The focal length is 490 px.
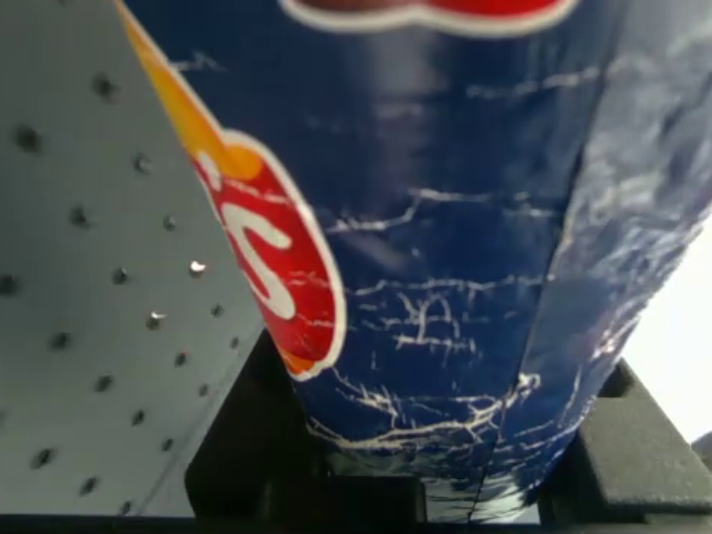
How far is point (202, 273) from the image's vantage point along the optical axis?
174 mm

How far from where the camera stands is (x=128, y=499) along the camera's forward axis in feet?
0.545

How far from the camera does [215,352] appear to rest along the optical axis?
0.195 meters

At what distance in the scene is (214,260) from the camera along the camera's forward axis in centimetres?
17.8
